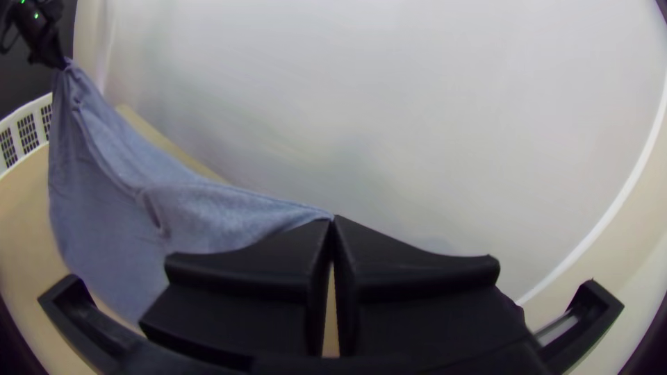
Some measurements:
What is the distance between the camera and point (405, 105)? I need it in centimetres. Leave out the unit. 39.7
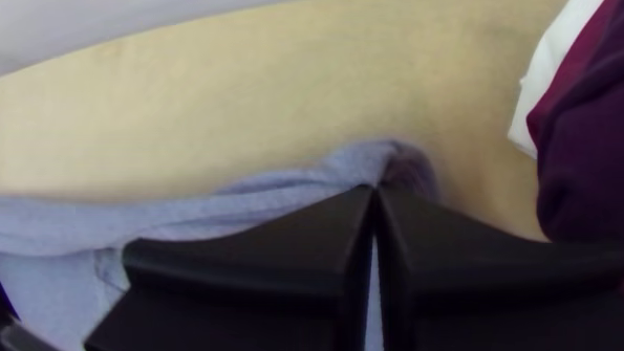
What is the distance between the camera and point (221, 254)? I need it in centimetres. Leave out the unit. 5.0
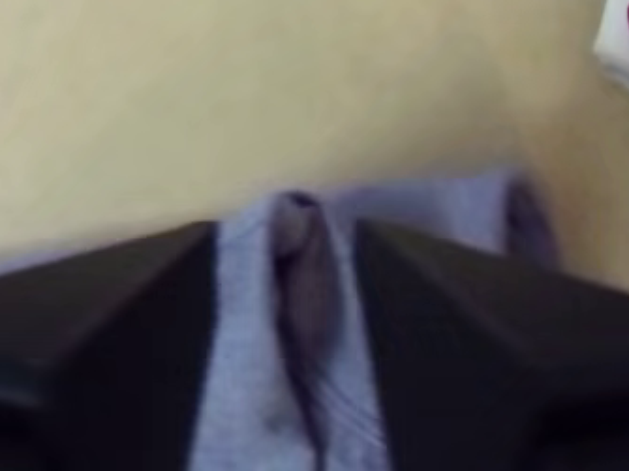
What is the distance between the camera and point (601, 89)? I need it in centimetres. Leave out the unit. 20.1
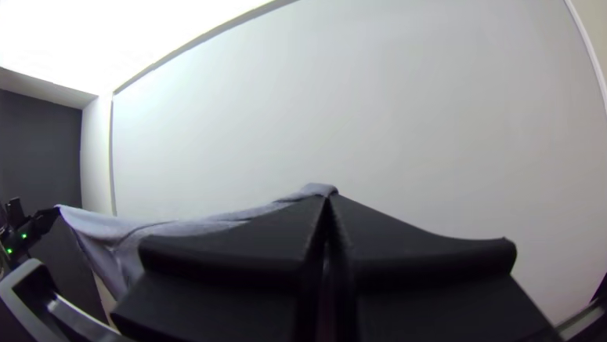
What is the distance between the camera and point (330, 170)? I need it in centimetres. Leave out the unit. 66.1
